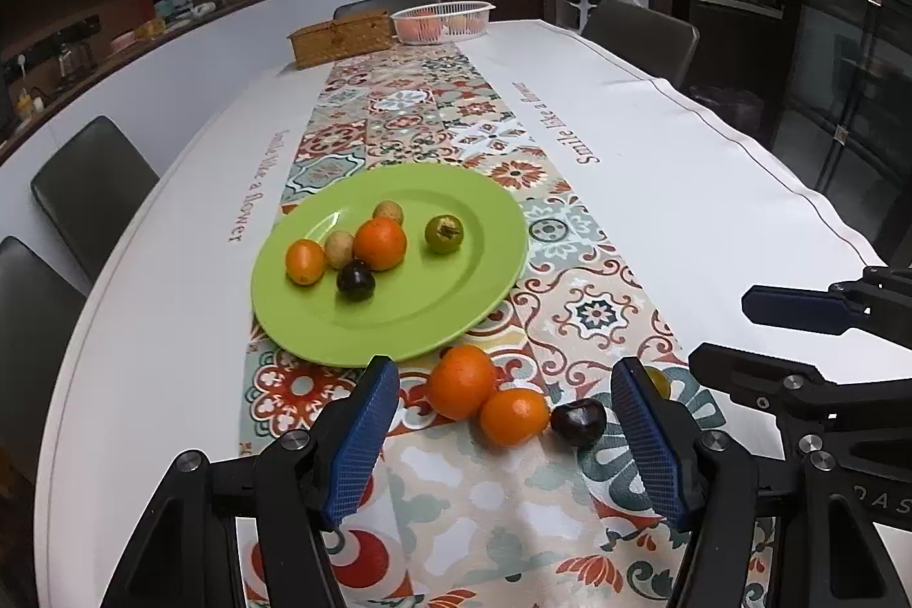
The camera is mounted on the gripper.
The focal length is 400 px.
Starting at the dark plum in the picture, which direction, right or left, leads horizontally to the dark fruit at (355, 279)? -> left
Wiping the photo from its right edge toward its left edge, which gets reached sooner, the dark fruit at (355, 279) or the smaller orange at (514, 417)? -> the smaller orange
